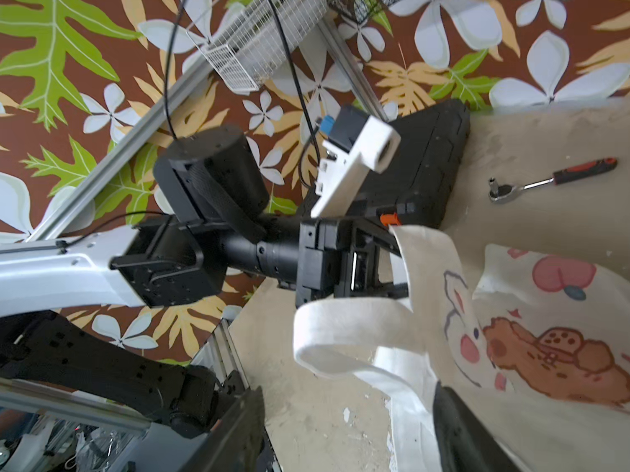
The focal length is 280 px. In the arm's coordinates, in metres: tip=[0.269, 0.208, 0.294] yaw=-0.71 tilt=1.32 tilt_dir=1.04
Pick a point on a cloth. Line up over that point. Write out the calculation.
Cloth: at (602, 386)
Going straight down, the gripper lands: below the image
Error right in the image ≈ 0.093 m
Error up in the image ≈ 0.059 m
Image right, in the arm's axes = (cos(yaw), sin(yaw)) = (cos(-0.71), sin(-0.71)) = (0.758, -0.652)
Image up, in the arm's axes = (-sin(yaw), cos(yaw)) = (0.652, 0.758)
Move = error right × image right + error up × image up = 0.093 × (0.758, -0.652) + 0.059 × (0.652, 0.758) = (0.109, -0.016) m
New position = tip + move = (0.269, 0.208) + (0.109, -0.016) = (0.378, 0.192) m
Distance to move = √(0.109² + (-0.016)²) = 0.110 m
Lined up already (within 0.02 m)? 0.110 ≥ 0.02, so no
